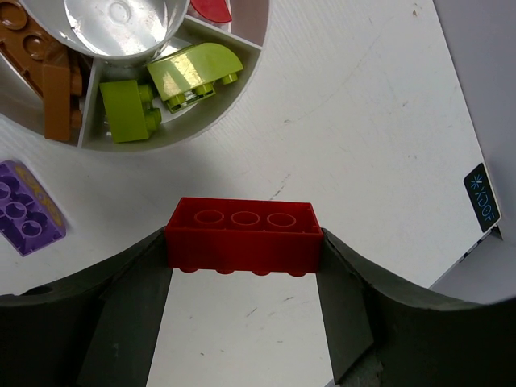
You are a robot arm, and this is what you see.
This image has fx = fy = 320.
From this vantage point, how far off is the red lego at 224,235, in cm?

12.7cm

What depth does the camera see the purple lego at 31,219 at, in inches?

8.6in

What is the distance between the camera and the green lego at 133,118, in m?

0.168m

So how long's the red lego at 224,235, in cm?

6.4cm

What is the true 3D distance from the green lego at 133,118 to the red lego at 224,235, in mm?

88mm

